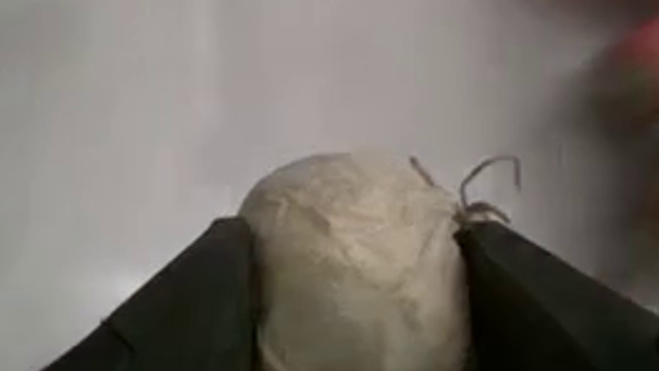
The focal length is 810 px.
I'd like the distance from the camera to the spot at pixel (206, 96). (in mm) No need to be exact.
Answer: around 271 mm
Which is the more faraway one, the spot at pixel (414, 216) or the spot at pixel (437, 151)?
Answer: the spot at pixel (437, 151)
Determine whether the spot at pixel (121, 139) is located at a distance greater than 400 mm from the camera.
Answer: no
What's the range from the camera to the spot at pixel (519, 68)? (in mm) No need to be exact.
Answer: around 329 mm
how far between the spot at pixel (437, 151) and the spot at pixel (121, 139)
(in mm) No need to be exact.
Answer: around 114 mm
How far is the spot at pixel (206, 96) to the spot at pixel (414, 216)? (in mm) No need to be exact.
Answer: around 173 mm
